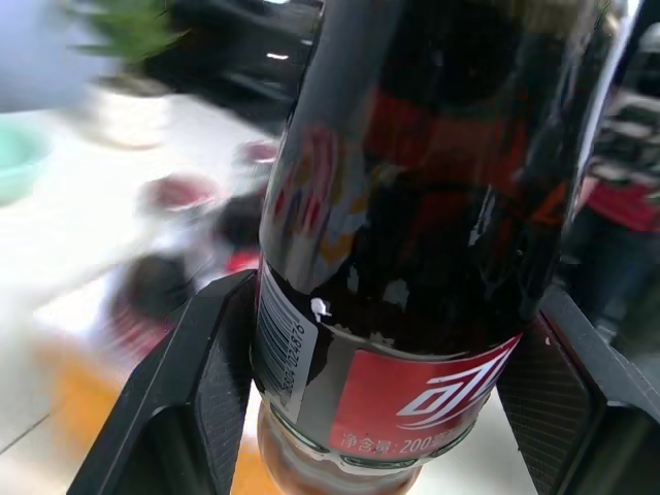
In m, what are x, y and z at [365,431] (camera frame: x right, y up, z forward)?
(0.006, -0.030, 0.068)

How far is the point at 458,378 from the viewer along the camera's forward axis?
0.207 feet

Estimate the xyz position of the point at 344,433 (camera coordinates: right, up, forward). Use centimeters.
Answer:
(0.2, -3.1, 6.9)

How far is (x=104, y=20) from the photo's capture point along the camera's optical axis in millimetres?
498

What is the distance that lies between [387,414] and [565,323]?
0.033 metres

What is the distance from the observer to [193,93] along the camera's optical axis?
2.847 feet

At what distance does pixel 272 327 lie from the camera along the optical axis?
6.9 centimetres

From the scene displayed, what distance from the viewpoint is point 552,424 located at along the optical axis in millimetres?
65

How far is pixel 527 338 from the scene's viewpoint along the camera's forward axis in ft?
0.239

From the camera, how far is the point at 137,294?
0.705ft

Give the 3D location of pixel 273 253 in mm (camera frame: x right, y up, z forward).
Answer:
(-9, -1, 66)

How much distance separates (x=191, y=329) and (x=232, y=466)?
0.085ft

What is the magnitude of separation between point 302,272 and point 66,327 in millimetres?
196

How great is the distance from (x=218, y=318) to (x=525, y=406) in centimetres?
5.7

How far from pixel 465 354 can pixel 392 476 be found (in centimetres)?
3.5

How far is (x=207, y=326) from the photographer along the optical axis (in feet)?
0.225

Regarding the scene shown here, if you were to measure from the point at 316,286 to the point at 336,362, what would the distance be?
12mm

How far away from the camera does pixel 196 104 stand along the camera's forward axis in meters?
0.825
